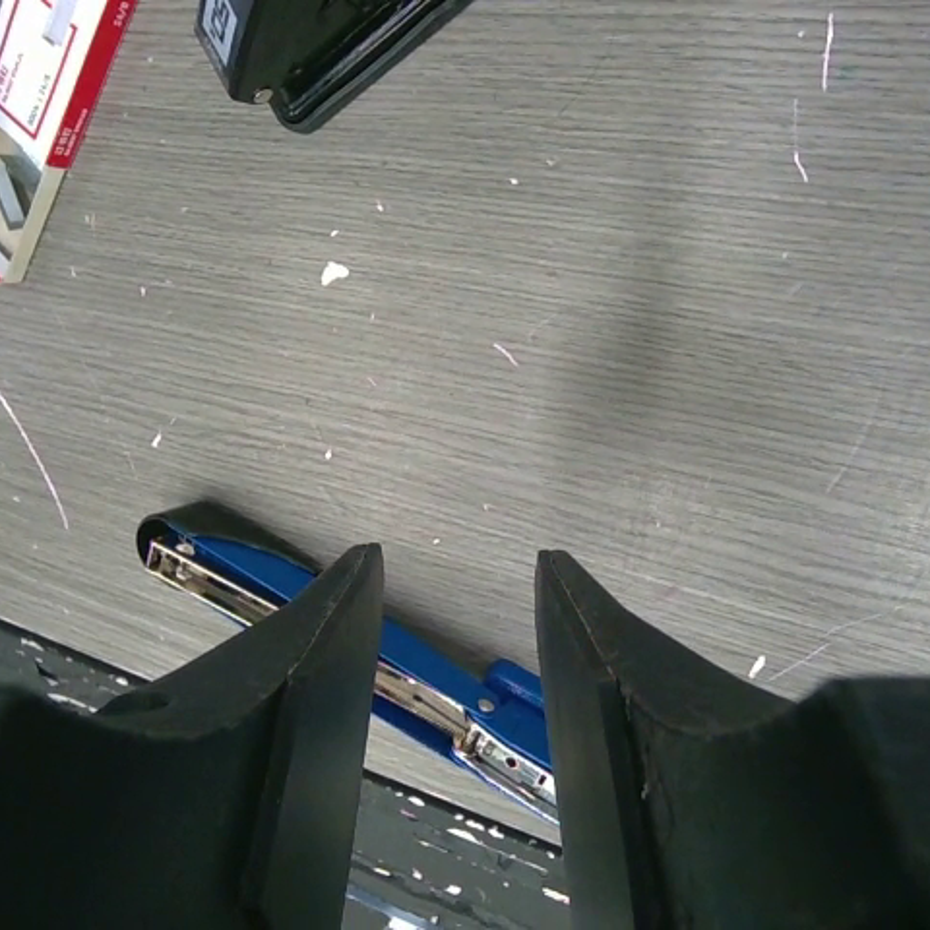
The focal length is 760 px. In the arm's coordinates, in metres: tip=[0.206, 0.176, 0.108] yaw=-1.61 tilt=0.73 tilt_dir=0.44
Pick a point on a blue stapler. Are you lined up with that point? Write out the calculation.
Blue stapler: at (217, 557)
Spot straight below the gripper: (581, 460)
Gap right in the image ≈ -0.123 m
Gap up in the image ≈ -0.041 m
Image right, in the arm's axes = (cos(yaw), sin(yaw)) = (cos(-1.61), sin(-1.61)) = (-0.039, -0.999)
Image up, in the arm's axes = (-sin(yaw), cos(yaw)) = (0.999, -0.039)
Move = gap right × image right + gap up × image up = -0.123 × (-0.039, -0.999) + (-0.041) × (0.999, -0.039) = (-0.036, 0.124) m
New position = tip + move = (0.206, 0.176) + (-0.036, 0.124) = (0.170, 0.300) m
Length of the move = √((-0.036)² + 0.124²) = 0.129 m
Lined up (within 0.02 m)? 0.129 ≥ 0.02, so no
